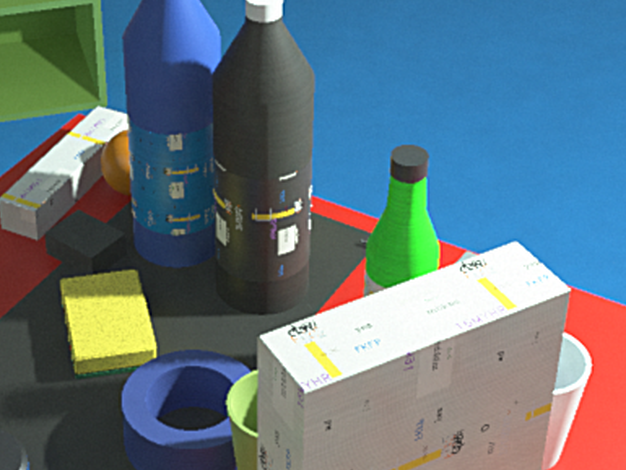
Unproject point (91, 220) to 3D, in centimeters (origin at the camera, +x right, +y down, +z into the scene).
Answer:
(-21.6, -1.4, 144.0)

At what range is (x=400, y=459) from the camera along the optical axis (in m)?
0.98

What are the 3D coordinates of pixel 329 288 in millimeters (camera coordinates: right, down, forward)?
(15, 51, 1410)

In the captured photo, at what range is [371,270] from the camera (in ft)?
4.06

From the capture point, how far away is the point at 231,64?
1.24 meters

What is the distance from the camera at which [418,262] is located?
3.999 ft

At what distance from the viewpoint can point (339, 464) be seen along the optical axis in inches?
37.21

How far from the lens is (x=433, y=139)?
2.88 metres

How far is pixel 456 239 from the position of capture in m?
2.64

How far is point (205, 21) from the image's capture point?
51.19 inches

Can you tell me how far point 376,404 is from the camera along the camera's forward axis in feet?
3.05

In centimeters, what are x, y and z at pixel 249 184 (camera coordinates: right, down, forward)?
(-5.5, -4.4, 128.6)
